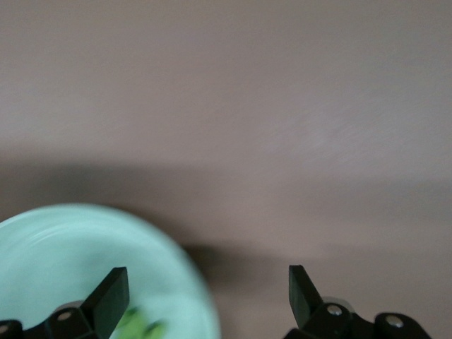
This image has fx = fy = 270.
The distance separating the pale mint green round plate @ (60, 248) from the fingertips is 0.124 m.
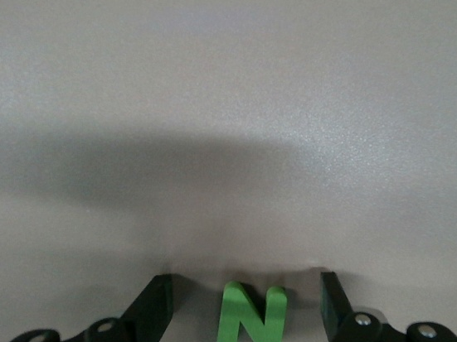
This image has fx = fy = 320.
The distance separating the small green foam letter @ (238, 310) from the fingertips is 0.020 m.
